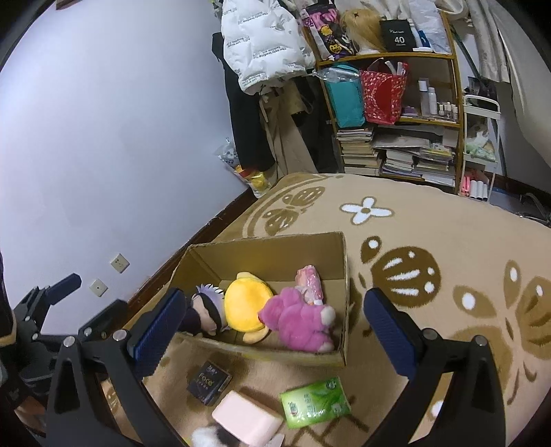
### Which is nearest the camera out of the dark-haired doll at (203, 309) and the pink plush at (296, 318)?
pink plush

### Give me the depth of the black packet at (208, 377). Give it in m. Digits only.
0.245

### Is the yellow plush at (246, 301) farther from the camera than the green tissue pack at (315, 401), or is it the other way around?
yellow plush

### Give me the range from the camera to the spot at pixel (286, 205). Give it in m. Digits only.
0.551

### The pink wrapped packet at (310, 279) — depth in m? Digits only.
0.286

